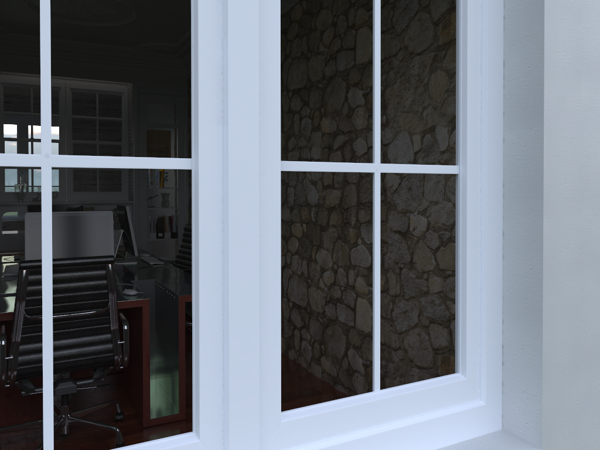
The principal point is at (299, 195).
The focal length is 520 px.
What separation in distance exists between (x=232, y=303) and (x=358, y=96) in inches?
93.7

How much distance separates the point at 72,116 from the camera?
21.0 feet

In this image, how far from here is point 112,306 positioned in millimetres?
2622

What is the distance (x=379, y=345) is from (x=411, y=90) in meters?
1.83

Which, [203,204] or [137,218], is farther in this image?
[137,218]

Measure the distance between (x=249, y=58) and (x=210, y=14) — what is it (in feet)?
0.38

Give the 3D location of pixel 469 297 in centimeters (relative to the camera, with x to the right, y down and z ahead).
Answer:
(46, 27, 140)

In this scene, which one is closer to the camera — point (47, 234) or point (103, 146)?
point (47, 234)

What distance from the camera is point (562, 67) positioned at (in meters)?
1.75

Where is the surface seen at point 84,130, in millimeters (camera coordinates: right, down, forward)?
(-2689, -812, 6479)

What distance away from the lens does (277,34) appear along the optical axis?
3.69ft

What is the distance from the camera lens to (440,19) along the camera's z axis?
261 centimetres

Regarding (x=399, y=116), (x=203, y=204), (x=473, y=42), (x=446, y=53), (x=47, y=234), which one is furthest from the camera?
(x=399, y=116)

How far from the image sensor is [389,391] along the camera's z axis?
129 cm

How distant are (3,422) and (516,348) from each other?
2.87m

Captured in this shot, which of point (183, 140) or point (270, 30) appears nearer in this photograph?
point (270, 30)

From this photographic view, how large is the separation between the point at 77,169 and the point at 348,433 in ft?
19.7

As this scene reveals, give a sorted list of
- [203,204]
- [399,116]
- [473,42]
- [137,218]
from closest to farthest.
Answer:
[203,204], [473,42], [399,116], [137,218]

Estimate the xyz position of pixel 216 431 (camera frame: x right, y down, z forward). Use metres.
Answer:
(-0.17, 0.49, 1.07)

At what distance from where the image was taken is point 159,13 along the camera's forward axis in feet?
16.0

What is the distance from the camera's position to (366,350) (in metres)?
3.20

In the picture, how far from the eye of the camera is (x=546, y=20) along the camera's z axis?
67.3 inches

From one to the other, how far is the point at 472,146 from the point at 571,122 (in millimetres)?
610
